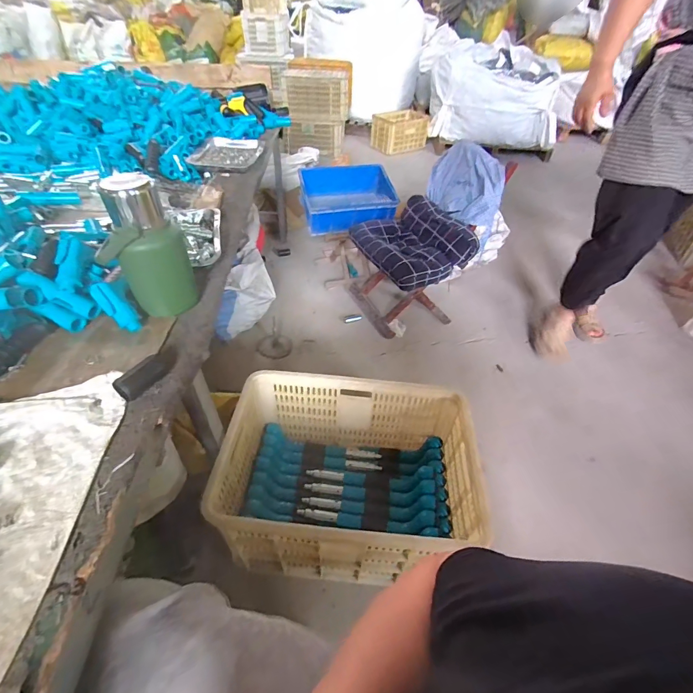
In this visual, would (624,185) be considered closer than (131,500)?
No

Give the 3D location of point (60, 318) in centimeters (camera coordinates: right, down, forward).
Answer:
(-45.1, -4.4, 57.6)

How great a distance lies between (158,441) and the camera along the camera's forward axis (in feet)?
1.588

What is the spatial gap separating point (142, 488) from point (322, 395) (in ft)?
1.706

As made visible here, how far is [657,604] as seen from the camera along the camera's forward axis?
0.191 m

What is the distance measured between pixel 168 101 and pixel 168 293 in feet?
3.348

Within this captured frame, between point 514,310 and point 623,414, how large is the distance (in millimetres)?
616

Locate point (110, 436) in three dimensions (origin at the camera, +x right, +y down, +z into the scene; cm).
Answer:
(-28.4, 10.8, 43.9)

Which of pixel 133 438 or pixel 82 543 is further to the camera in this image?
pixel 133 438

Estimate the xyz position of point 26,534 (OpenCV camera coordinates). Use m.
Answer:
(-0.313, 0.184, 0.356)

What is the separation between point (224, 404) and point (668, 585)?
853 millimetres

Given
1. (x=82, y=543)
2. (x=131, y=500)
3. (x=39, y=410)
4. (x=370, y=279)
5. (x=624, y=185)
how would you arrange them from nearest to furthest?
(x=82, y=543)
(x=131, y=500)
(x=39, y=410)
(x=624, y=185)
(x=370, y=279)

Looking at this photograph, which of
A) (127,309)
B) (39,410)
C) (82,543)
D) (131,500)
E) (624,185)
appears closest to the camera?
(82,543)

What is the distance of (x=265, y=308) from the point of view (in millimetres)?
1480

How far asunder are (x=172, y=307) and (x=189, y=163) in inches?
25.41

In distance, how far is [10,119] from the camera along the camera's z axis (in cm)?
113.5

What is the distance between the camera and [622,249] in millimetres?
1136

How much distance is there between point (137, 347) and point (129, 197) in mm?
217

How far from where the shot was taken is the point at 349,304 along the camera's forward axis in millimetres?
1584

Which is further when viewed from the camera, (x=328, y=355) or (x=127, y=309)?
(x=328, y=355)

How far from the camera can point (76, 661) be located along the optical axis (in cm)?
32.8

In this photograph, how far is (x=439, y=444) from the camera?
3.233ft

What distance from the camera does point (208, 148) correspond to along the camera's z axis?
1.142 meters
